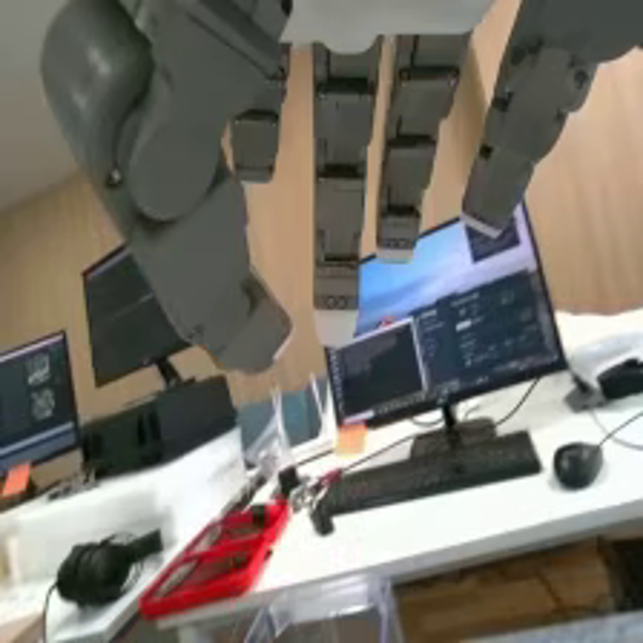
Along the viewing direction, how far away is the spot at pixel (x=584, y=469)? 22.8 inches
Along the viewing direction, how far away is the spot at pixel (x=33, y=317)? 138.6 inches
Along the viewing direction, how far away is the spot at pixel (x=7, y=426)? 53.4 inches
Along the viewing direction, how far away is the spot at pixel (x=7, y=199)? 137.3 inches
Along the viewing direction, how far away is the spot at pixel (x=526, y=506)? 22.9 inches
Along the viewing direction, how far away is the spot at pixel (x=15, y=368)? 54.3 inches
